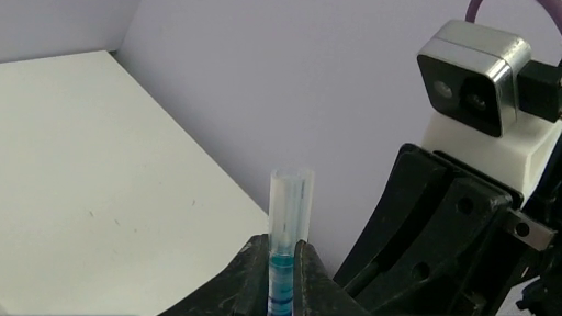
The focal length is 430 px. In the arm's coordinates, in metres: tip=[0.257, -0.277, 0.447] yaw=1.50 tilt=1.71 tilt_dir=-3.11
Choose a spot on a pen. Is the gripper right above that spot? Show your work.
Pen: at (285, 210)
Going straight down, the gripper lands at: (281, 250)
Gap right in the image ≈ -0.008 m
Gap up in the image ≈ 0.001 m
Image right, in the arm's axes = (cos(yaw), sin(yaw)) = (cos(1.50), sin(1.50)) = (0.071, 0.997)
Image up, in the arm's axes = (-sin(yaw), cos(yaw)) = (-0.997, 0.071)
Move = gap right × image right + gap up × image up = -0.008 × (0.071, 0.997) + 0.001 × (-0.997, 0.071) = (-0.002, -0.008) m
Goal = tip + move = (0.257, -0.277) + (-0.002, -0.008) = (0.255, -0.285) m
Distance to move = √((-0.002)² + (-0.008)²) = 0.008 m
Lined up (within 0.02 m)? 0.008 < 0.02, so yes
